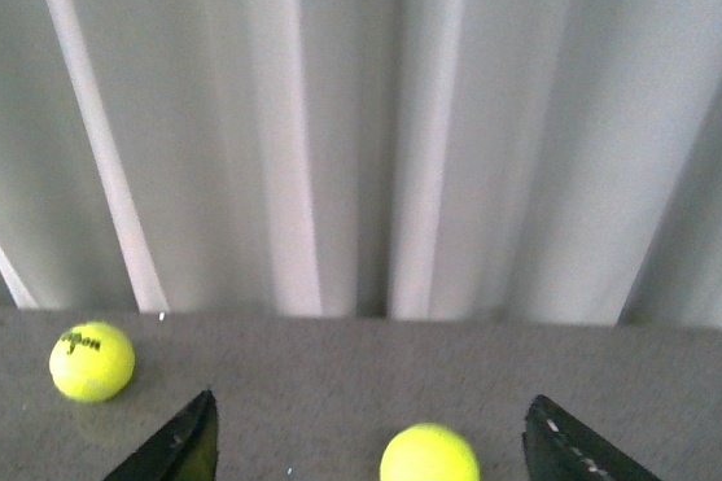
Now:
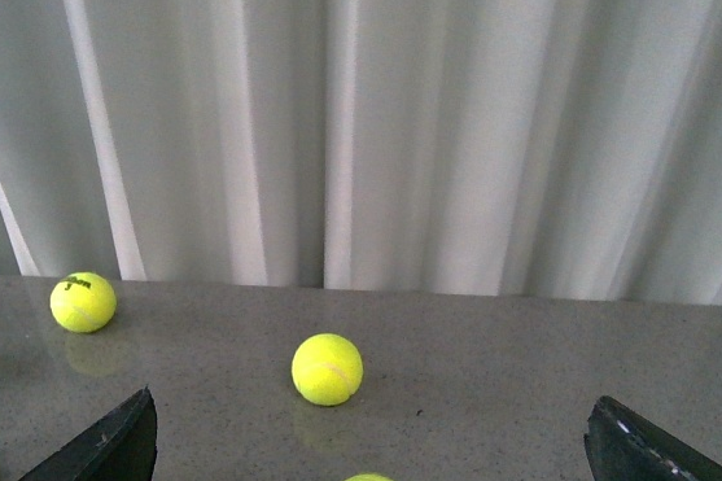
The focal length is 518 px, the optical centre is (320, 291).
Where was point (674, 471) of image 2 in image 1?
on the gripper
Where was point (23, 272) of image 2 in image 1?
[18, 303]
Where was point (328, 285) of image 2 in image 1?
[398, 315]
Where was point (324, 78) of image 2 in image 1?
[405, 49]
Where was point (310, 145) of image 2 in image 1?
[380, 141]
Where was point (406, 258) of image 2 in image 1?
[497, 278]
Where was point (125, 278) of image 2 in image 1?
[142, 309]
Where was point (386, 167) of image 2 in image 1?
[485, 170]
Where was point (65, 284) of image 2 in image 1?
[67, 345]
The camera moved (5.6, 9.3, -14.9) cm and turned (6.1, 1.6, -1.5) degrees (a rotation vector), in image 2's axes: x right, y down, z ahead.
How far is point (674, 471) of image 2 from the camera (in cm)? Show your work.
Same point in image 1: it moves with the camera, so can't triangulate
Estimated depth ≈ 7.7 cm
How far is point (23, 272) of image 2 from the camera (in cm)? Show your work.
Same point in image 1: (18, 303)
Lens distortion: small
With the camera's turn undone = (18, 303) rotated by (-6.1, -1.6, 1.5) degrees = (-5, 351)
Shift in y = 351 − 272 = 79 px
Pixels from centre = 351 − 291 = 60 px
Depth = (focal length × move down − pixels from centre × move ahead) / shift = (518 × 9.3 − 60 × (-14.9)) / 79 = (4817.4 − (-894)) / 79 = 5711.4 / 79 = 72.3 cm
